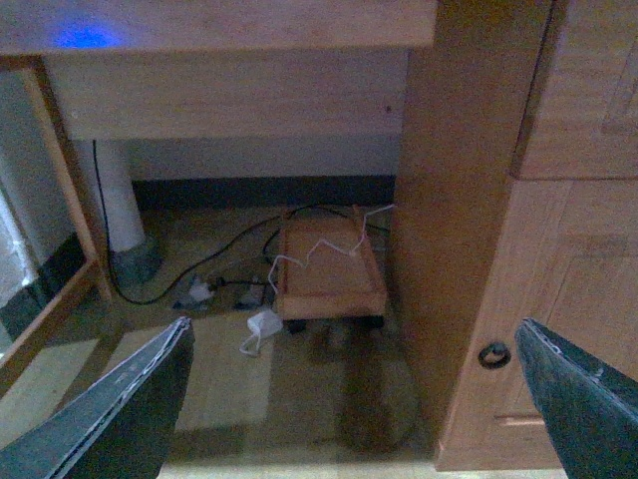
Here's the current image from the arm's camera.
Next, the distance between the low wooden trolley at (x=329, y=268) and point (x=162, y=369). Answer: The estimated distance from point (x=162, y=369) to the low wooden trolley at (x=329, y=268) is 93.2 cm.
The white adapter at (x=262, y=324) to point (x=231, y=270), how far? Answer: In the real scene, the white adapter at (x=262, y=324) and point (x=231, y=270) are separated by 25.5 cm, point to point.
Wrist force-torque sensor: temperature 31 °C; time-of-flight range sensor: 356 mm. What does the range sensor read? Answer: 356 mm
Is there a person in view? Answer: No, there is no person in view.
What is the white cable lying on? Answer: The white cable is lying across the low wooden stand.
point (x=134, y=257) or the white adapter at (x=262, y=324) nearer to camera Answer: In this photo, of point (x=134, y=257) and the white adapter at (x=262, y=324), the one closer to the camera is the white adapter at (x=262, y=324).
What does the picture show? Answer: It shows the dim space under a wooden desk, with cables, small plug-like items and a low wooden stand on the floor beside a wooden cabinet.
